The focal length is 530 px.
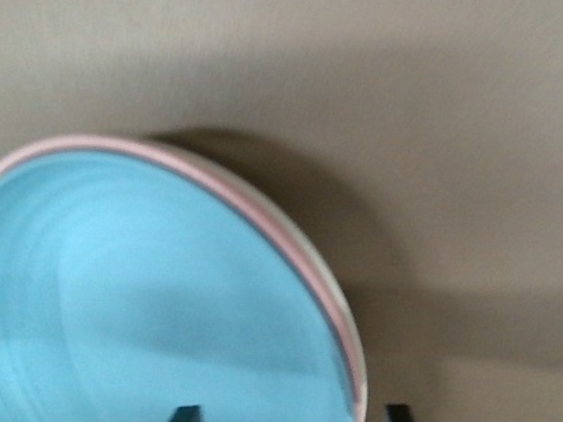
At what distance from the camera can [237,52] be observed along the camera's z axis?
21.3 centimetres

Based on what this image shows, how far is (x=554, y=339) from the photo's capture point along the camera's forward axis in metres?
0.194

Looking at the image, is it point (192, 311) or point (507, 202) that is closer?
point (507, 202)

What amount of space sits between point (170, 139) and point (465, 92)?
0.125m

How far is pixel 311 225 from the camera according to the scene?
0.220 m

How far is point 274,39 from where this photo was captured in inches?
8.11

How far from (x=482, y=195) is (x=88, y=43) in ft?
0.580

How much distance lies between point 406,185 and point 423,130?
22mm

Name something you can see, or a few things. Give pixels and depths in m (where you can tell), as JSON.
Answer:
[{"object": "pink plate", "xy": [230, 187], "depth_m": 0.187}, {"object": "beige plate", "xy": [333, 280]}, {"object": "light blue plate", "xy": [134, 341], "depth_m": 0.245}]

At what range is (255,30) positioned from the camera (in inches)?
8.19

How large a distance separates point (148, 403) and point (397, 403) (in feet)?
0.381

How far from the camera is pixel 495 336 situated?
20.2 centimetres

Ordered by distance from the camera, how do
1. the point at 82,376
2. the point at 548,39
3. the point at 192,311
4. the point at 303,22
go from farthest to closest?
the point at 82,376
the point at 192,311
the point at 303,22
the point at 548,39

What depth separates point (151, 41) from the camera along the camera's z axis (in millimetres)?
226

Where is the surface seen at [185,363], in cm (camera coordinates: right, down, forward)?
(-4.2, 6.8, 23.7)

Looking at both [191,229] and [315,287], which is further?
[191,229]

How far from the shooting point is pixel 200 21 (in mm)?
216

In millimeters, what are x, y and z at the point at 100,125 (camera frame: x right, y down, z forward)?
(-81, -38, 248)
